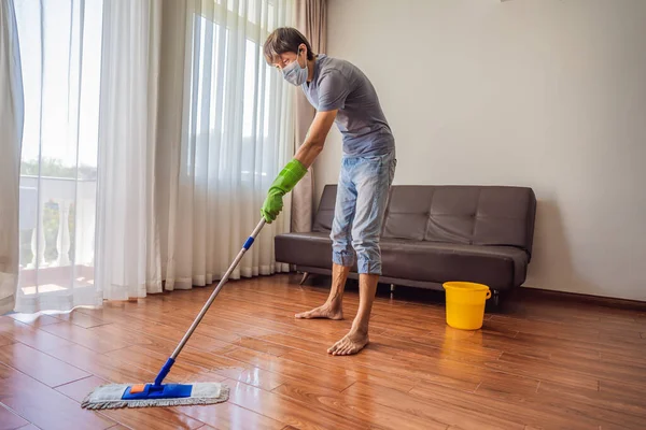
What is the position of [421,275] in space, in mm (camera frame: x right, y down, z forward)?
(587, 363, 2488)

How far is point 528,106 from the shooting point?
295cm

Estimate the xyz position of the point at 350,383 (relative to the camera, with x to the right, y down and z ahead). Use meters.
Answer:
(0.09, 0.52, 1.29)

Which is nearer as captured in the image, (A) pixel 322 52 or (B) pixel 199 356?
(B) pixel 199 356

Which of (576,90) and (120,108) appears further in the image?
(576,90)

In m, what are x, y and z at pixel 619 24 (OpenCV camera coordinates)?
(1.91, -1.23, 2.69)

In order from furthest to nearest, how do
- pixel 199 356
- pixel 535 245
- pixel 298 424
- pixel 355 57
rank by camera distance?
pixel 355 57
pixel 535 245
pixel 199 356
pixel 298 424

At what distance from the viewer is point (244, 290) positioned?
2.71 metres

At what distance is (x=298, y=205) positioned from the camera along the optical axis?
3562 mm

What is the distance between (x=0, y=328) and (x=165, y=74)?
1609 mm

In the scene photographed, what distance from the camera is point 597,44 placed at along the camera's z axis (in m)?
2.75

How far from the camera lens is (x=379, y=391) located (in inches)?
48.9

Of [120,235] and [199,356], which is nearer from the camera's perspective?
[199,356]

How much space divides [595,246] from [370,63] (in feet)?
7.31

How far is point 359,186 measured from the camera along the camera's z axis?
5.74ft

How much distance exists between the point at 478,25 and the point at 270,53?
218 cm

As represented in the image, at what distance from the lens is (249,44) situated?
3.10 metres

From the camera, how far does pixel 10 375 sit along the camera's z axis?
4.10ft

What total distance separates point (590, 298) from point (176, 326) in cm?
256

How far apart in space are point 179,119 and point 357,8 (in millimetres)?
2067

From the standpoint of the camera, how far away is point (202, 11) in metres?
2.73

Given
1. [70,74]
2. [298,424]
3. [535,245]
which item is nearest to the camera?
[298,424]

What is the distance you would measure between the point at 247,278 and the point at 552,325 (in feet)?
6.65
